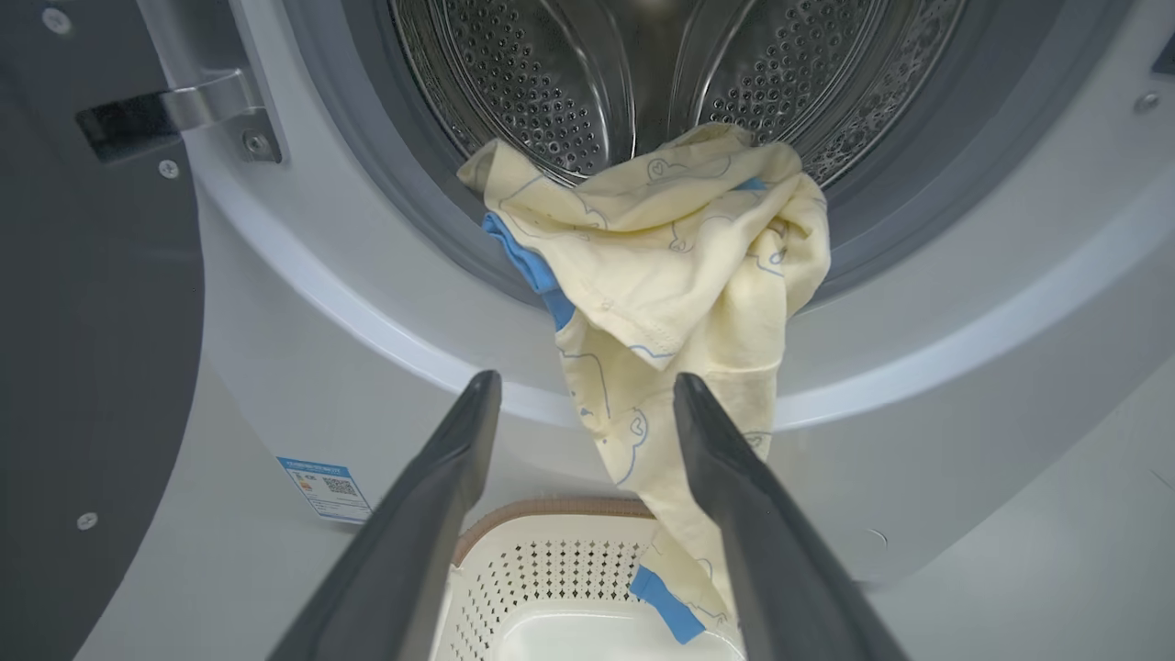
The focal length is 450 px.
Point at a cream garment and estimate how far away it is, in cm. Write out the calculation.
Position in the image: (683, 241)
Edge pixels: (574, 403), (814, 290)
Apparent size = sqrt((814 - 574)^2 + (403 - 290)^2) = 265 px
True size ≈ 13.7 cm
Depth = focal length * true size / apparent size = 450 * 13.7 / 265 = 23.3 cm
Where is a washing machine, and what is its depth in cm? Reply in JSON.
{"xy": [973, 113], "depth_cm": 18.7}
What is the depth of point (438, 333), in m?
0.27
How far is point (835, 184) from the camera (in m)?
0.26
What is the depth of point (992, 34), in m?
0.19
